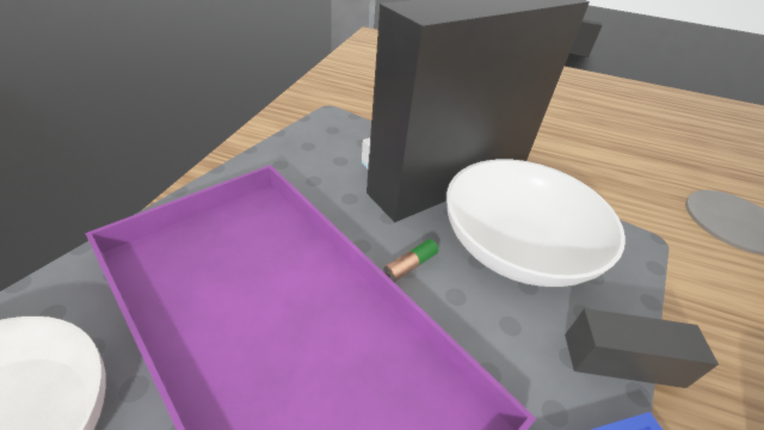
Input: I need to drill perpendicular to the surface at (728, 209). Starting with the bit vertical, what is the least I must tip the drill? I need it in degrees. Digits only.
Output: 0
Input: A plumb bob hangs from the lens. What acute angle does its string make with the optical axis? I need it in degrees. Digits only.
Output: 47
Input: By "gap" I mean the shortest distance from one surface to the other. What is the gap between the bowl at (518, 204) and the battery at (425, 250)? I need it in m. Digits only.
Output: 0.018
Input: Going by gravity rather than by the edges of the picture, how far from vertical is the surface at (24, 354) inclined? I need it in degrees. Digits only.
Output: 54
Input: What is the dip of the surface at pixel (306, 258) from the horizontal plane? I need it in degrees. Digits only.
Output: 0
